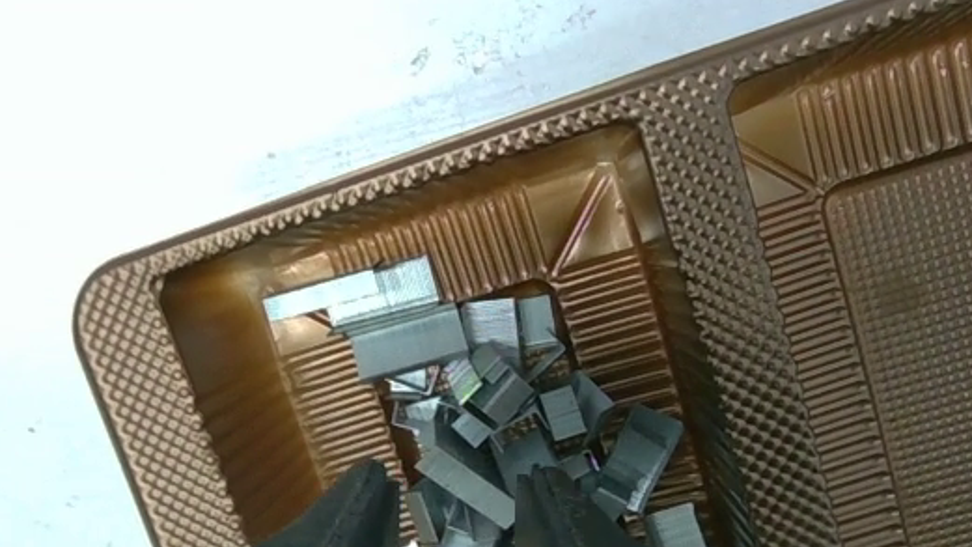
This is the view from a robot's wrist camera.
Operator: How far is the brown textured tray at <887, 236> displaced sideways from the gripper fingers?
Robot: right by 3.9 in
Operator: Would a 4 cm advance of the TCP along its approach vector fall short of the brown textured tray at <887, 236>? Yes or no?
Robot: yes
